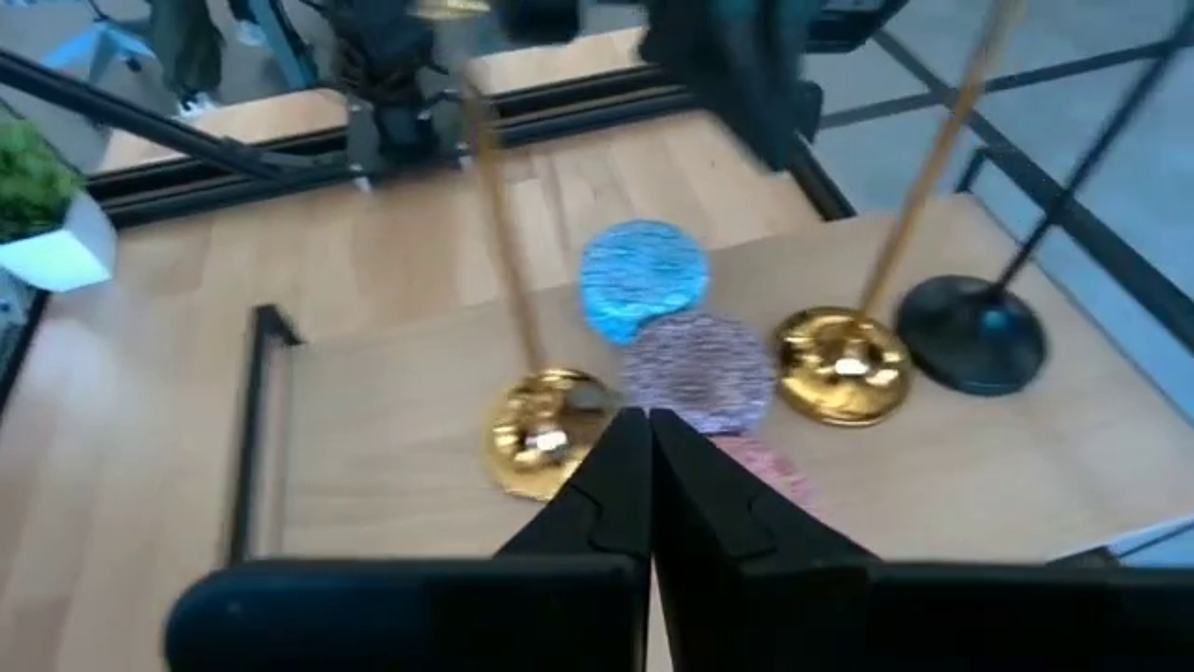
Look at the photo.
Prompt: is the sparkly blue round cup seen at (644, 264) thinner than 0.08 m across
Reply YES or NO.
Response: YES

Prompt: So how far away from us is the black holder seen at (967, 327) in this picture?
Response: 0.290 m

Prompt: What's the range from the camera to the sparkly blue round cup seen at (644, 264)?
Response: 0.290 m

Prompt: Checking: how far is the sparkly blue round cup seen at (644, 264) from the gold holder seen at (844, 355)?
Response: 0.103 m

